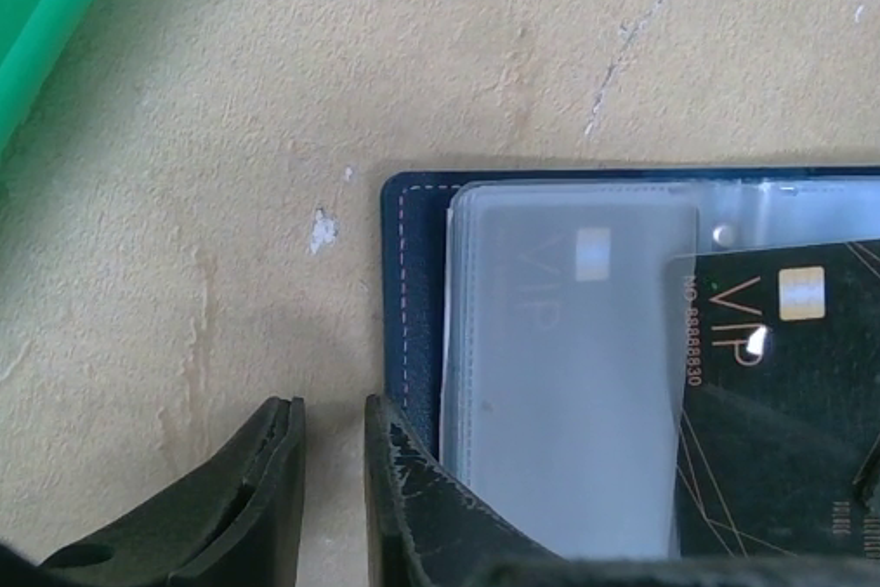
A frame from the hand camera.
Is the black VIP card located at (818, 322) further left than the gripper is? -> no
How much distance separates the camera from the black VIP card located at (818, 322)? -> 15.6 cm
